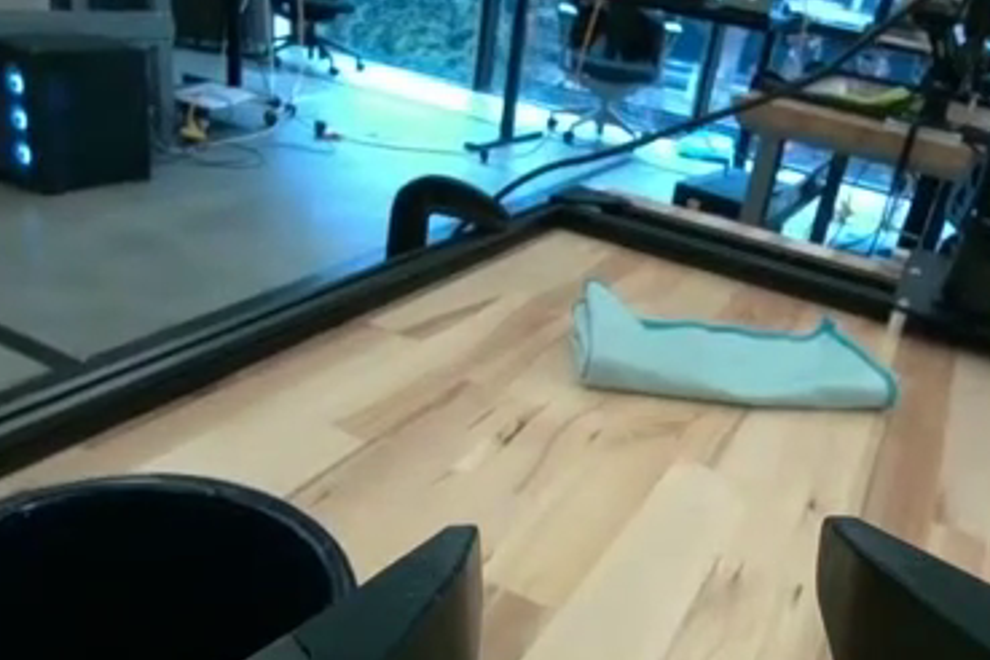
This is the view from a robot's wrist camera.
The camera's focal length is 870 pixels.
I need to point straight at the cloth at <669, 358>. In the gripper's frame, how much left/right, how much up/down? right: 5.2 centimeters and down: 10.0 centimeters
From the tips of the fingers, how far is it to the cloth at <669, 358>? 43.8 centimeters
